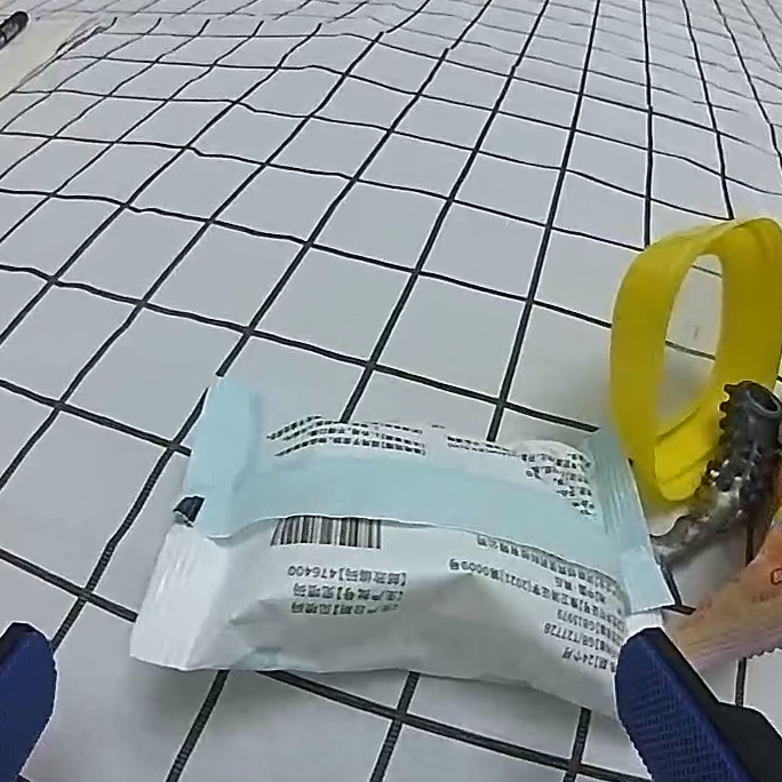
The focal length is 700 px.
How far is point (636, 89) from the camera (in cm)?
34.5
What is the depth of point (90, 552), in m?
0.16
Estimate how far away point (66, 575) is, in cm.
16.0
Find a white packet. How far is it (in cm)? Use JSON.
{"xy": [345, 585], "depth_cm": 11.9}
